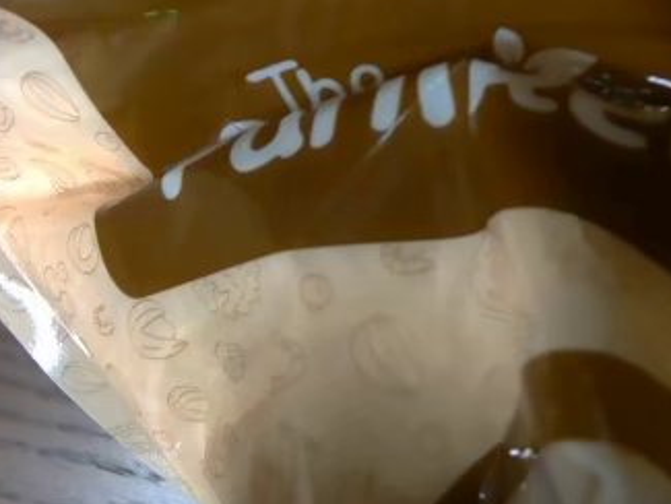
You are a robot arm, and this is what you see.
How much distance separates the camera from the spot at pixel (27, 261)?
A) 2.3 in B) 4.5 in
B
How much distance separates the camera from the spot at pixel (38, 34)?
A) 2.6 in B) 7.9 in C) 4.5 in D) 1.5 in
C
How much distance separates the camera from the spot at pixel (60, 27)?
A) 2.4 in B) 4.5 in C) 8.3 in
B
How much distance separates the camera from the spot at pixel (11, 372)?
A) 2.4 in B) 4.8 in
B
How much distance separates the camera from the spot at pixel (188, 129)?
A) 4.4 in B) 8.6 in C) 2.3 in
A
